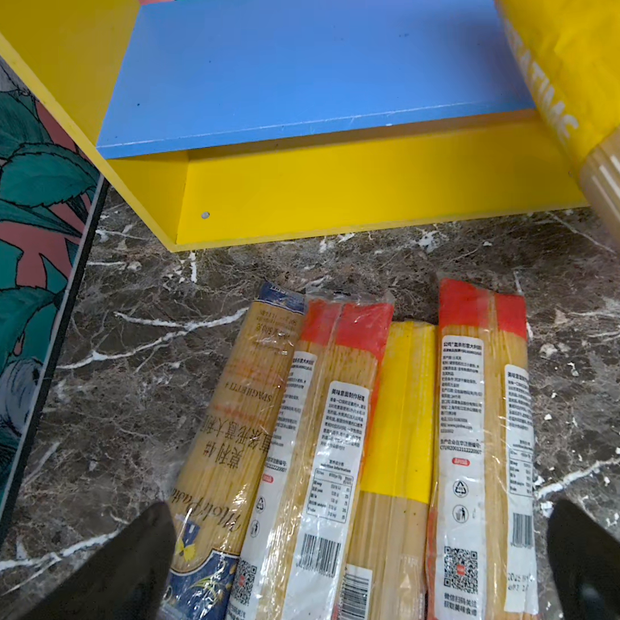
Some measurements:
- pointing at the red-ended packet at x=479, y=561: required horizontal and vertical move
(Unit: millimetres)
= 82 to the right and 173 down
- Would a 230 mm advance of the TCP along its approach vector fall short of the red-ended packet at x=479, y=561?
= No.
